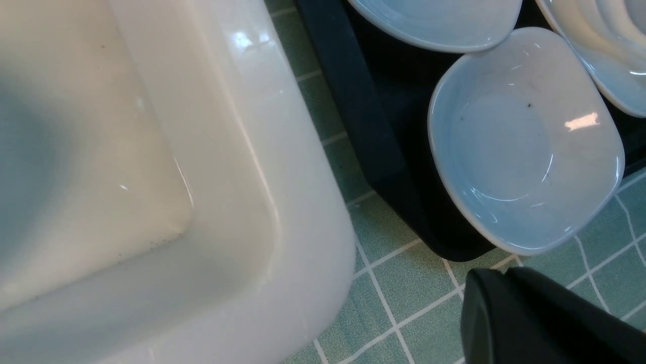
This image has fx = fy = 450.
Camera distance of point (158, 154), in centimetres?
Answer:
24.1 cm
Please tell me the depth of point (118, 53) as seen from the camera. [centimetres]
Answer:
23.9 cm
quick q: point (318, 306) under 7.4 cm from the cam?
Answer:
no
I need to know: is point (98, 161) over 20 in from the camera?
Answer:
no
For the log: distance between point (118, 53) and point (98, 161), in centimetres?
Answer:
5.7 cm
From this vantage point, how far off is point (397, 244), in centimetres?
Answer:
28.0 cm
